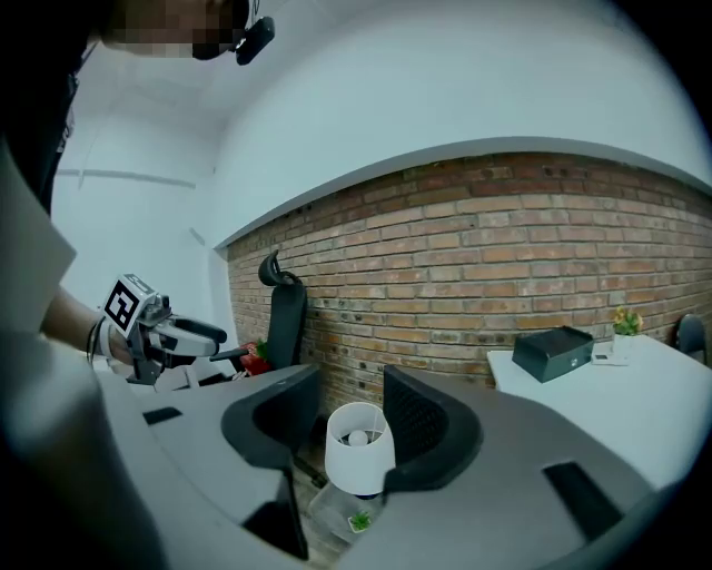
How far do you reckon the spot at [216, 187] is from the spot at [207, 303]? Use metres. 1.24 metres
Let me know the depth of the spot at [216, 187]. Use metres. 1.38 metres
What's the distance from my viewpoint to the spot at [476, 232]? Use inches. 19 inches
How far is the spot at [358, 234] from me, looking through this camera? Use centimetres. 73 centimetres
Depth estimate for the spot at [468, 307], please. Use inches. 21 inches
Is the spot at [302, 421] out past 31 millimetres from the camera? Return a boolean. true
